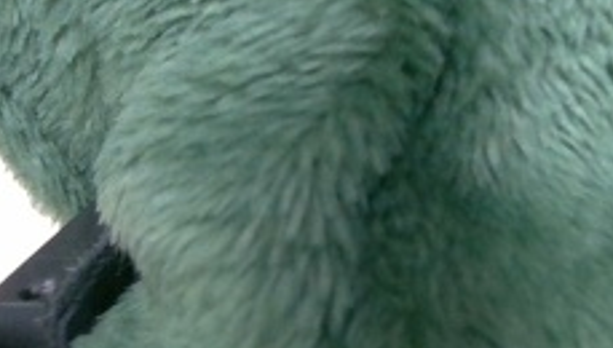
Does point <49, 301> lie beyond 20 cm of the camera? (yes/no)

no

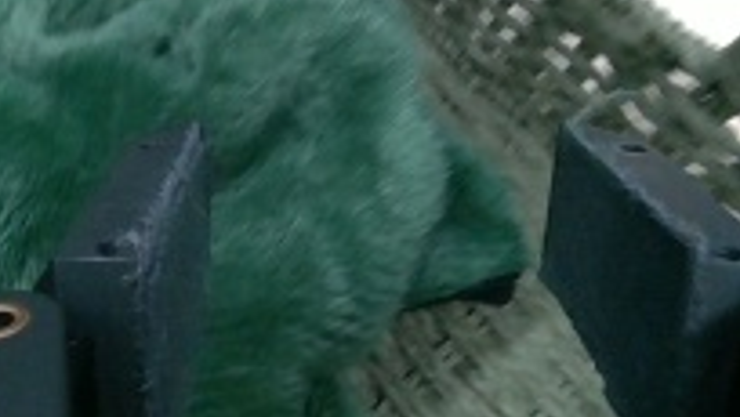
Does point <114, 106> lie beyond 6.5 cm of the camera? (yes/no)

yes

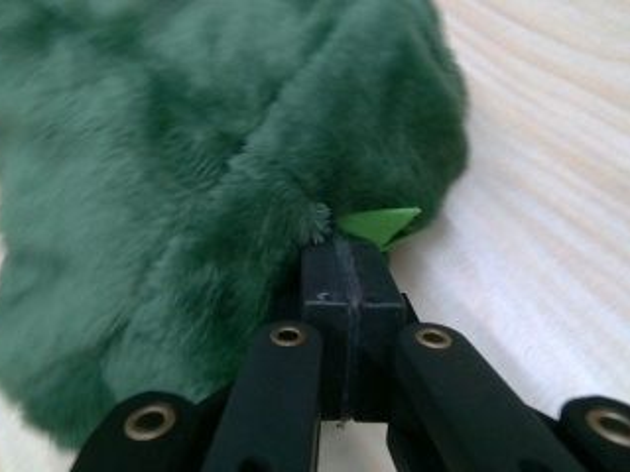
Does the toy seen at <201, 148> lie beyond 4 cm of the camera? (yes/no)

yes

